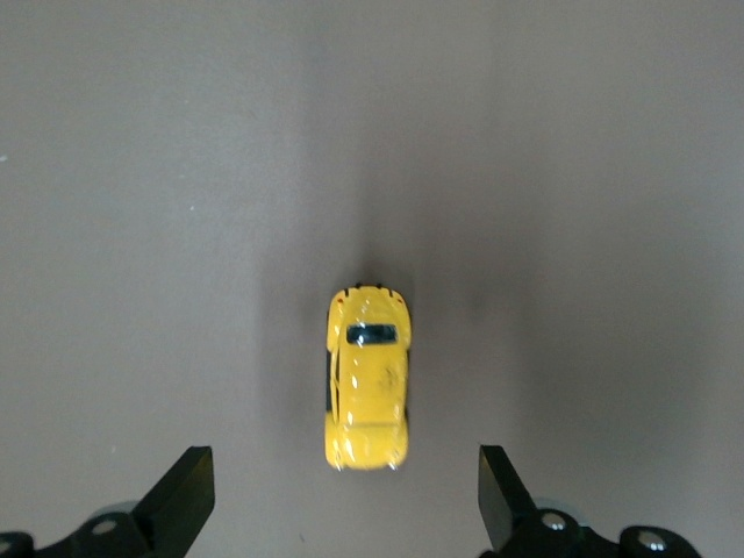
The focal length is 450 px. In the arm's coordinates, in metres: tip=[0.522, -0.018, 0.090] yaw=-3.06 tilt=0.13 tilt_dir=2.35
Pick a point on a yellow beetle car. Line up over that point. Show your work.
Yellow beetle car: at (367, 340)
Where the gripper would land: (344, 380)
Gap right in the picture: about 0.013 m
Gap up in the picture: about 0.021 m
Picture right, in the arm's axes = (cos(yaw), sin(yaw)) = (cos(-3.06), sin(-3.06)) = (-0.997, -0.082)
Picture up, in the arm's axes = (-sin(yaw), cos(yaw)) = (0.082, -0.997)
Move = gap right * picture right + gap up * picture up = 0.013 * (-0.997, -0.082) + 0.021 * (0.082, -0.997) = (-0.011, -0.022) m
New position = tip + move = (0.522, -0.018) + (-0.011, -0.022) = (0.511, -0.040) m
Length of the move = sqrt((-0.011)^2 + (-0.022)^2) = 0.025 m
Lined up before moving (within 0.02 m)? 0.025 >= 0.02, so no
